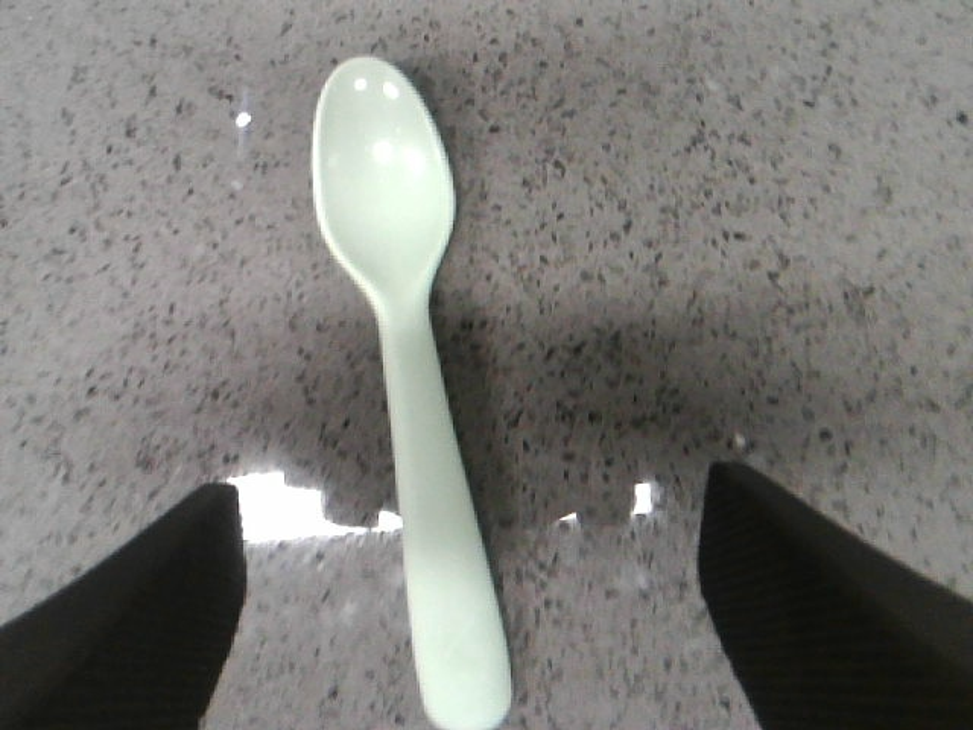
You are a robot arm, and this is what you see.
To point the jaws dead-on at the spoon seen at <380, 166>, how much should they move horizontally and vertically in the gripper's frame? Answer in a sentence.
Slide 0.8 inches left and 1.7 inches up.

What forward advance puts the fingertips level with the spoon seen at <380, 166>? Tell me briefly.
Around 2.9 inches forward.

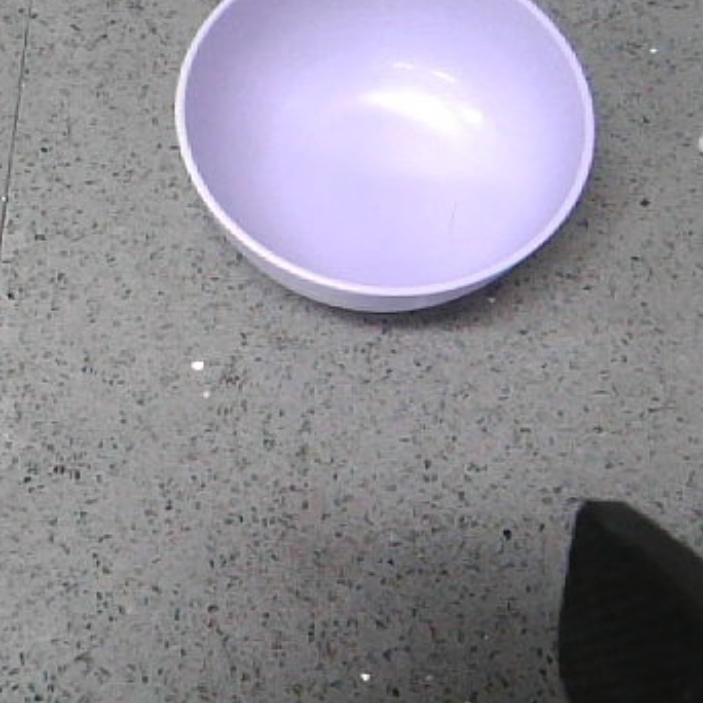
To point the jaws dead-on at the bowl seen at <385, 112>, how much should they move horizontally and vertically in the gripper's frame? Answer in a sentence.
Slide 1.6 inches right and 0.3 inches up.

What forward advance puts the fingertips level with the bowl seen at <385, 112>? Tell me briefly.
Around 10.8 inches forward.

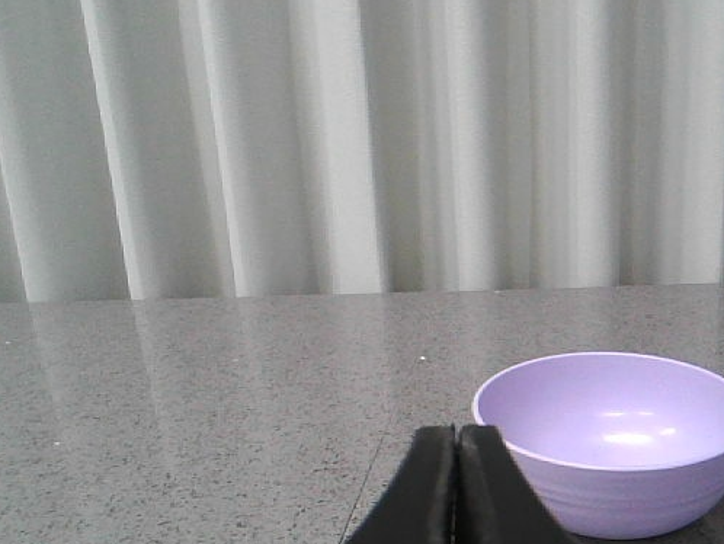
What forward advance puts the fingertips level with the bowl seen at <628, 444>? Tell me briefly.
Around 9.2 inches forward.

